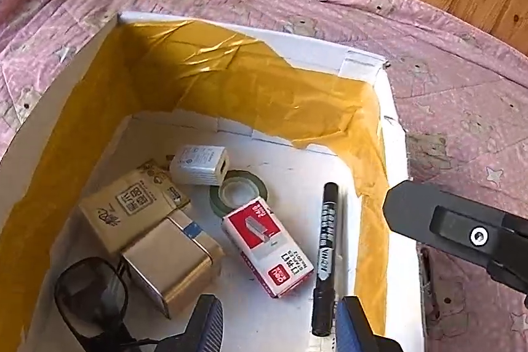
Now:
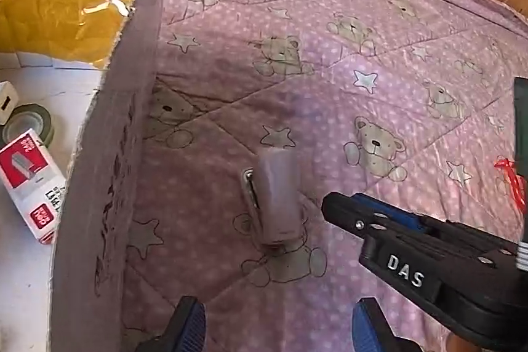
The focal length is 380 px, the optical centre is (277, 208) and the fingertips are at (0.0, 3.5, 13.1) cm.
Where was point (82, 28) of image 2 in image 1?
[292, 111]
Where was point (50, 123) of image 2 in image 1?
[265, 192]
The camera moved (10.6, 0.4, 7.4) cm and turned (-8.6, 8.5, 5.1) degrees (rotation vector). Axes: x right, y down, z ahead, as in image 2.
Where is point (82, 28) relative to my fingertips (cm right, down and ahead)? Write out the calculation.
In image 1: (292, 111)
Lens distortion: too large to triangulate
Depth by eye ~ 24.0 cm
Right of the camera ~ -15.1 cm
Down from the camera ~ -13.8 cm
Offset = (right, down, depth) - fingertips = (-15.1, -13.8, 24.0) - (0.0, 3.5, 13.1) = (-15.1, -17.3, 10.9) cm
Would the fingertips close on that exact spot? no
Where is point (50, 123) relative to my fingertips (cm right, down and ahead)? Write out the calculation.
In image 1: (265, 192)
Lens distortion: too large to triangulate
Depth by eye ~ 23.8 cm
Right of the camera ~ -16.7 cm
Down from the camera ~ -6.3 cm
Offset = (right, down, depth) - fingertips = (-16.7, -6.3, 23.8) - (0.0, 3.5, 13.1) = (-16.7, -9.8, 10.7) cm
Would the fingertips close on that exact spot? no
